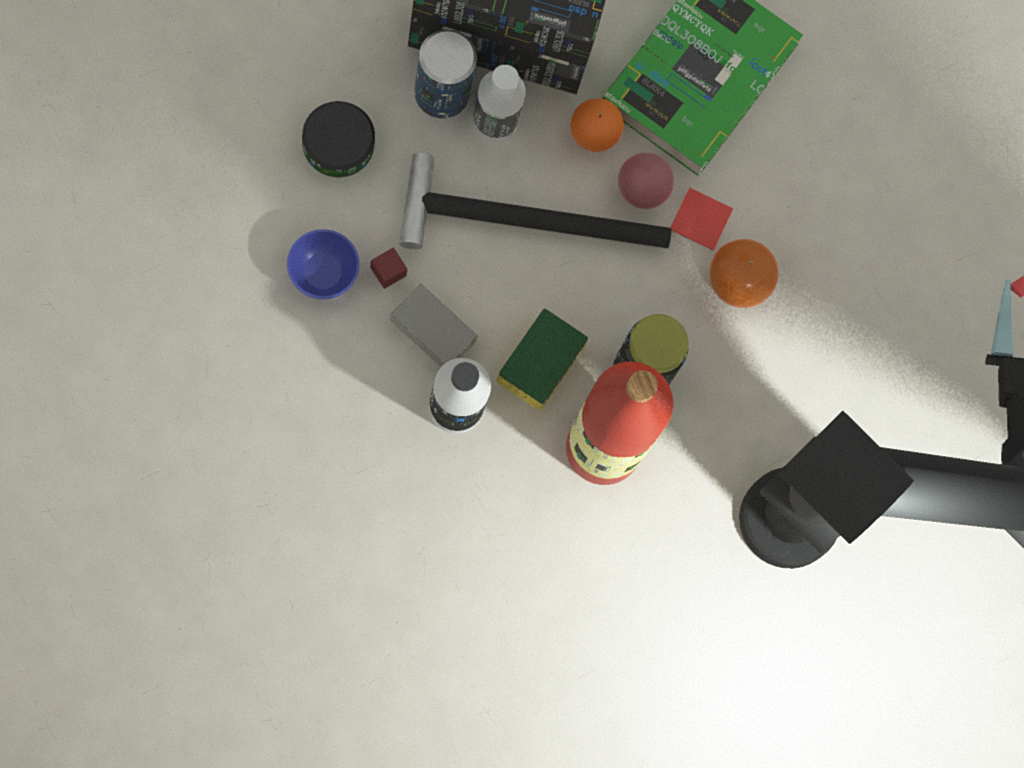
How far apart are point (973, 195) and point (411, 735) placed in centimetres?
93.4

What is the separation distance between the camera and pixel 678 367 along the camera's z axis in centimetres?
254.1

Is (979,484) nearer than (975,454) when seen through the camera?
Yes

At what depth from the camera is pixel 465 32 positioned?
2.64m

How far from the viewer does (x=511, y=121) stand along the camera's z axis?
265.0 cm

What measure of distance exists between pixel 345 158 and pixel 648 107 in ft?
1.20

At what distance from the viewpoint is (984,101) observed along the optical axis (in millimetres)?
2777

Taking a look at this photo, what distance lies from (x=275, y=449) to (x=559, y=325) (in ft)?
1.16

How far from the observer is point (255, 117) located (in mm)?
2688

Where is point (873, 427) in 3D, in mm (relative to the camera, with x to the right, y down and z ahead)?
(423, 51, 2667)

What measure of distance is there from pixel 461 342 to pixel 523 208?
18.0cm

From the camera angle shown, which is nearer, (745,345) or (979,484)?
(979,484)

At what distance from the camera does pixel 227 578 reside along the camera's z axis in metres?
2.56

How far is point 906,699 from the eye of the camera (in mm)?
2595

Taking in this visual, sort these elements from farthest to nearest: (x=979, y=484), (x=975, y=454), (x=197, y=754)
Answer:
(x=975, y=454) > (x=197, y=754) > (x=979, y=484)

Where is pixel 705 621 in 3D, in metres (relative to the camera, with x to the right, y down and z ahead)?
(0.220, 0.270, 2.595)

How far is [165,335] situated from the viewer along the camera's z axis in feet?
8.58
